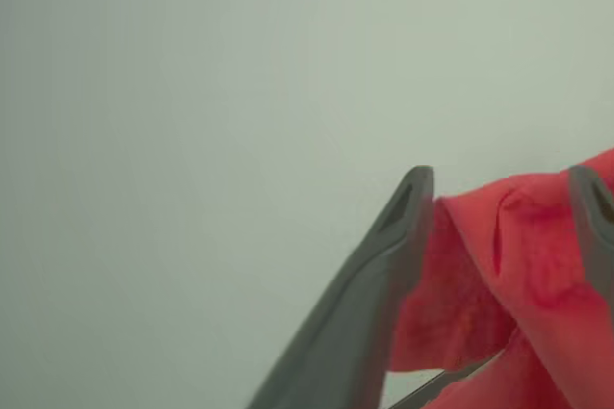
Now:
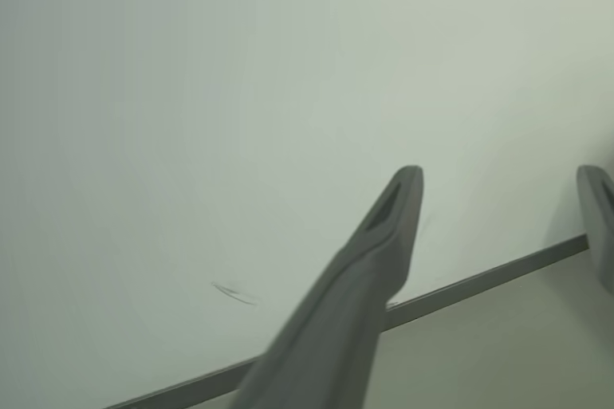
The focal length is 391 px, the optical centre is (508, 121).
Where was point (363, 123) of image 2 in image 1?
[317, 258]
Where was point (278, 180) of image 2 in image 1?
[245, 329]
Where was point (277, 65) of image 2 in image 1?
[230, 229]
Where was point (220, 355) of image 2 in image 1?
out of view
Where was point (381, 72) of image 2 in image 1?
[326, 210]
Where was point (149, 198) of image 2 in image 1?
[126, 374]
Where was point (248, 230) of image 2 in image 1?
[222, 381]
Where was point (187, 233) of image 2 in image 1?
[165, 398]
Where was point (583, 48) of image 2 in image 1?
[506, 141]
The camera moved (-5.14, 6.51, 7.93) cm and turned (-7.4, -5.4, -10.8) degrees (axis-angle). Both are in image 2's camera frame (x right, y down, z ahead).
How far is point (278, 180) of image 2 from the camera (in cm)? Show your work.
In image 1: (245, 329)
Lens distortion: too large to triangulate
Estimated depth ≈ 44.9 cm
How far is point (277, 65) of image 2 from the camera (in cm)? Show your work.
In image 1: (230, 229)
Lens distortion: too large to triangulate
Estimated depth ≈ 39.8 cm
